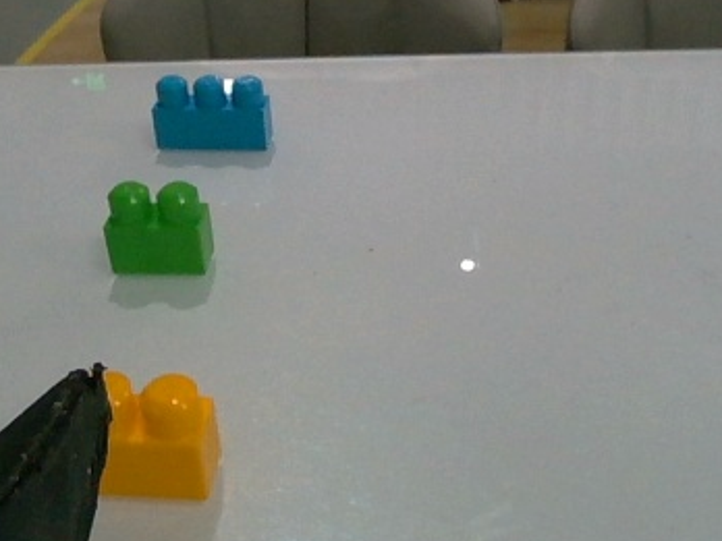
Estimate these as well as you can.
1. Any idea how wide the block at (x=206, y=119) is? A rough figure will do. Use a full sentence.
To fit around the block at (x=206, y=119), the fingers should spread 2 inches.
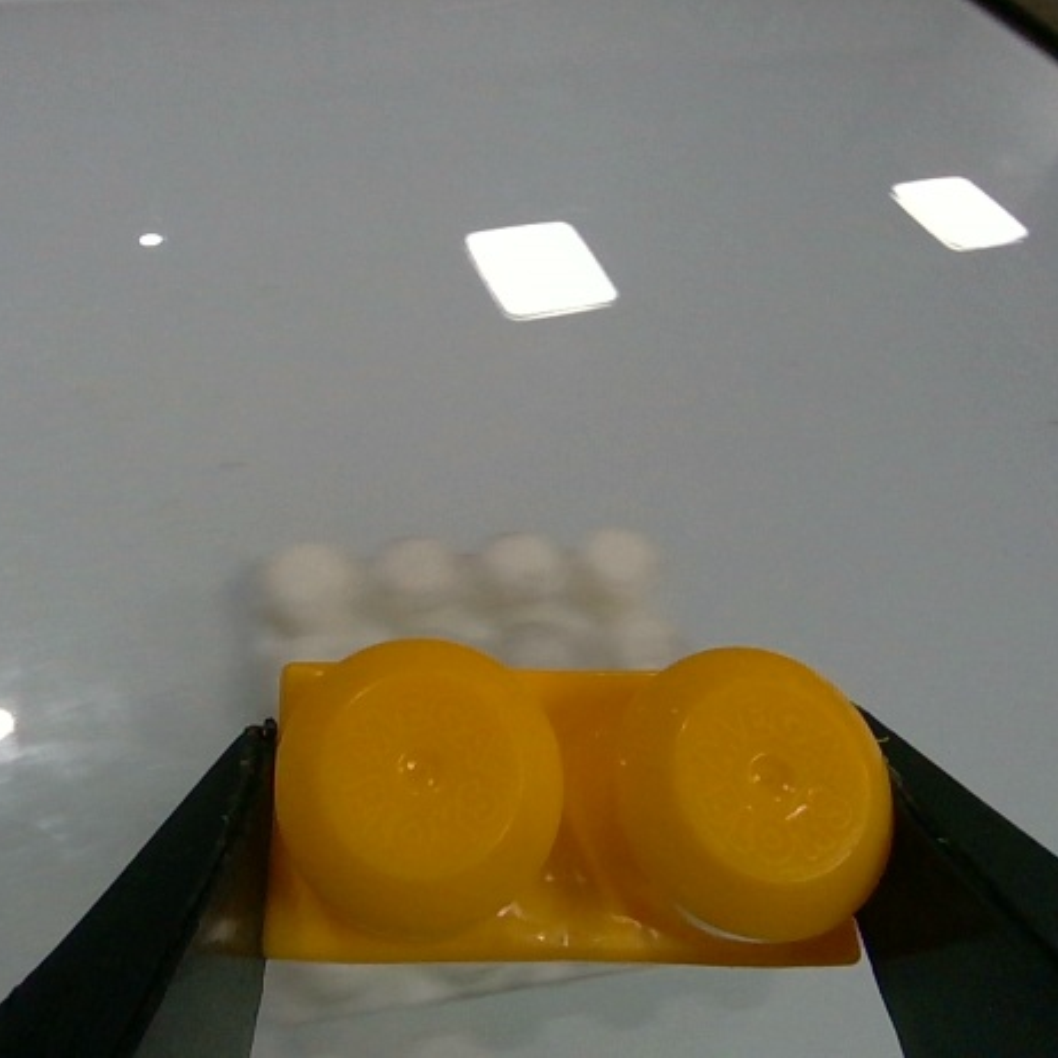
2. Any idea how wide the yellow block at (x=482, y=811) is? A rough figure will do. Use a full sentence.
To fit around the yellow block at (x=482, y=811), the fingers should spread 1 inch.
